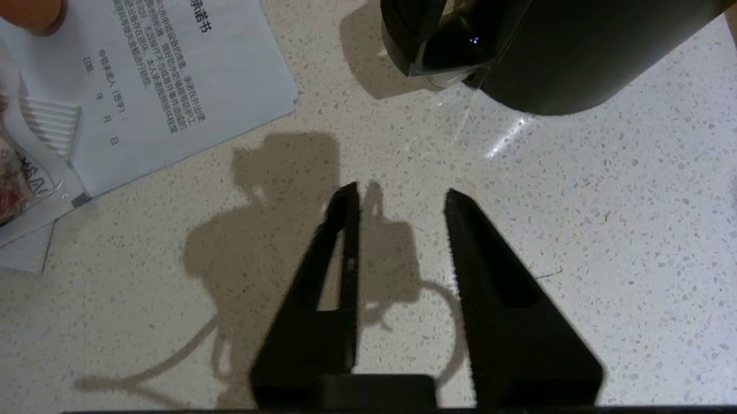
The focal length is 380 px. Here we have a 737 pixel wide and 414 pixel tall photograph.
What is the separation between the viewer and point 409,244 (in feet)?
0.845

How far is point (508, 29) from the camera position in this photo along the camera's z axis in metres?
0.193

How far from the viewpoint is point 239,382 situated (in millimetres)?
257

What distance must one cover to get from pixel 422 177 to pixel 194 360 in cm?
20.7

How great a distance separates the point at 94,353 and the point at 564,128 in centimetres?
37.3

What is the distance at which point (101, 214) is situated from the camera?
0.273 metres

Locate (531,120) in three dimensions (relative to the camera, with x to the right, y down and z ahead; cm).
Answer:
(11.8, -6.1, 26.0)

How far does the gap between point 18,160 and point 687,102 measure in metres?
0.473

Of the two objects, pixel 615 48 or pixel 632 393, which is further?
pixel 632 393

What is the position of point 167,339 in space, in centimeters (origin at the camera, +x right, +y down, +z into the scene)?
(-14.0, 9.5, 26.3)

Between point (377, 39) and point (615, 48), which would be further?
point (377, 39)

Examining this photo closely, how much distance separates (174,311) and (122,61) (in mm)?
191

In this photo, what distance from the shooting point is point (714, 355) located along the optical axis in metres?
0.237

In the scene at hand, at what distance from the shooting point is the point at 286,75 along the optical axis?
0.272 m

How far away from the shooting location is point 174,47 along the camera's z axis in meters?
0.277

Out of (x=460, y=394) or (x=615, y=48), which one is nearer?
(x=615, y=48)

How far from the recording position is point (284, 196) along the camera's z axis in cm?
26.6

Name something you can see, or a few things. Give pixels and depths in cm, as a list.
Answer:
- kettle (547, 52): 19.5 cm
